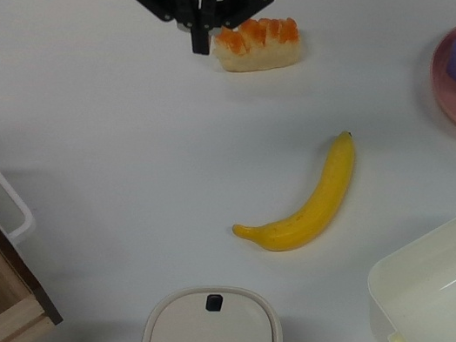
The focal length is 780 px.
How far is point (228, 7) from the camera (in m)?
0.651
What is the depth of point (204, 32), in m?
0.667
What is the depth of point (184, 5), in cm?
62.7
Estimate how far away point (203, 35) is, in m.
0.670
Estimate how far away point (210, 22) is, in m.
0.651
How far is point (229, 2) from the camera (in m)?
0.653
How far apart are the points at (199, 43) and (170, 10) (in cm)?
5.1
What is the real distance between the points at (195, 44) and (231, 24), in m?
0.049
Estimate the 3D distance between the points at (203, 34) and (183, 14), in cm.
3.0
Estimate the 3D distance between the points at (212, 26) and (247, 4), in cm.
4.4
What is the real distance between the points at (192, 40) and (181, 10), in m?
0.047
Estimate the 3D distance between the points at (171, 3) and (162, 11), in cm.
1.1
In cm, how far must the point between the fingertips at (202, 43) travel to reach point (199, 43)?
1.1
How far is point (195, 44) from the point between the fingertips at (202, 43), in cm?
1.7
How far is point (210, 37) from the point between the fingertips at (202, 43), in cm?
2.2
